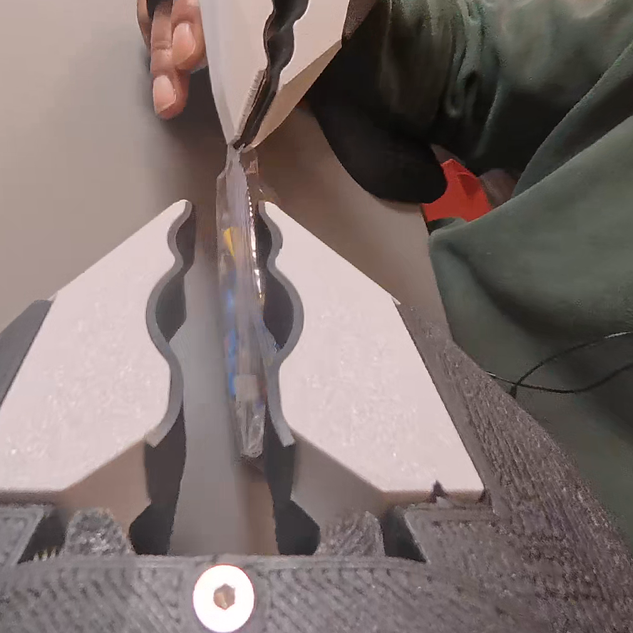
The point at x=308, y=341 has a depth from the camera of 8.9 cm.
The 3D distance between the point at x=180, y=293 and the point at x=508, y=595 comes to 7.4 cm.
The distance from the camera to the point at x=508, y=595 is 6.3 cm.
